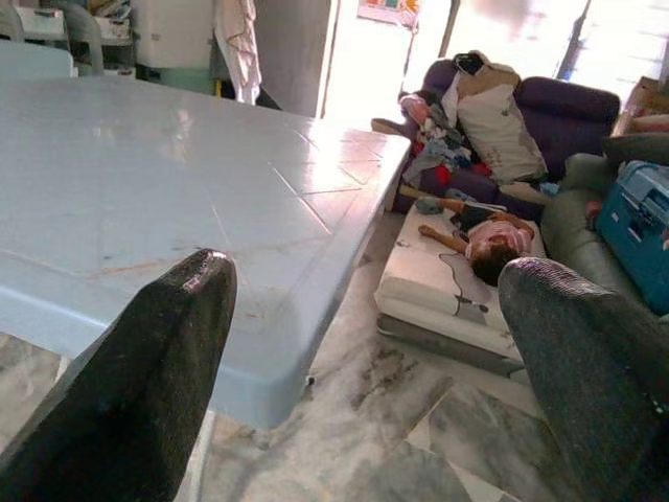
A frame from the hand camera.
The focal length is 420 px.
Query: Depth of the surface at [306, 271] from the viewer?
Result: About 14.8 inches.
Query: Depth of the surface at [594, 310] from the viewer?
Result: About 2.8 inches.
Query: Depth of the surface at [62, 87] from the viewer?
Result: About 34.7 inches.
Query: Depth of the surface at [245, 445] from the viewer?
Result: About 39.8 inches.
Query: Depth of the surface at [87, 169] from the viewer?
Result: About 19.1 inches.
